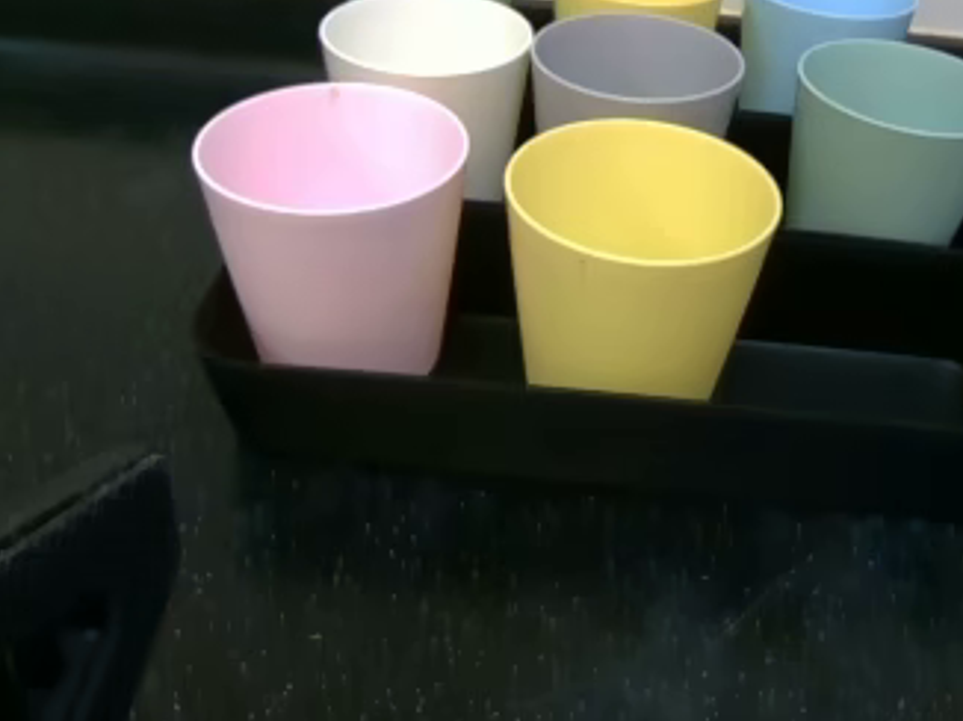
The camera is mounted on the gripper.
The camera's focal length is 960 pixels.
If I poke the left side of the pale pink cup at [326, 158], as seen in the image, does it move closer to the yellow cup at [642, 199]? yes
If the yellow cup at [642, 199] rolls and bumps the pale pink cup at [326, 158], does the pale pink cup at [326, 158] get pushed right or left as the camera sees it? left
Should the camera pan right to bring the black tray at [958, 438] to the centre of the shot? yes
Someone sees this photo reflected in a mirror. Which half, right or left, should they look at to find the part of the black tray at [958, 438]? left
